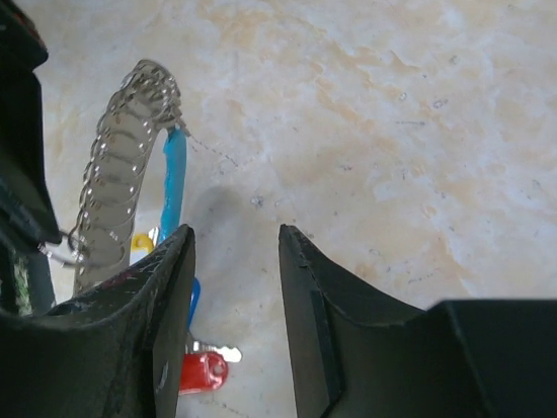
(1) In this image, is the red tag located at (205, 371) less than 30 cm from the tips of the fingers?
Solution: Yes.
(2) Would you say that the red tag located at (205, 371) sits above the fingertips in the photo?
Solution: No.
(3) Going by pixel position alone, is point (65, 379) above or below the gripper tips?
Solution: Below.
